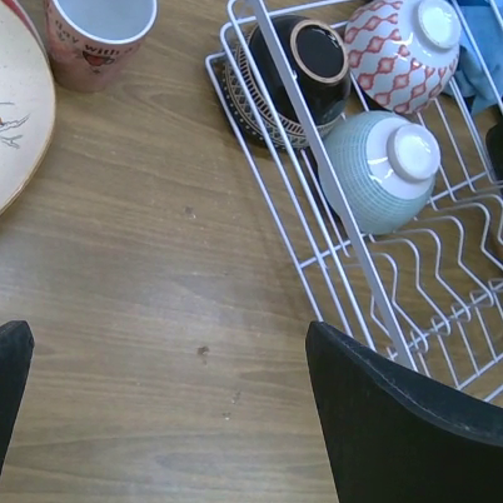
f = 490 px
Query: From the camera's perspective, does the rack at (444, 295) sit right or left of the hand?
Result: right
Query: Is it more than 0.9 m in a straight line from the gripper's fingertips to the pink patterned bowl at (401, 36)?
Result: No.
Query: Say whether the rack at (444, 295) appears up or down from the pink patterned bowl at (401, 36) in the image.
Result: down
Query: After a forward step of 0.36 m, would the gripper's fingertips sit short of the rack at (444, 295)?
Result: No.
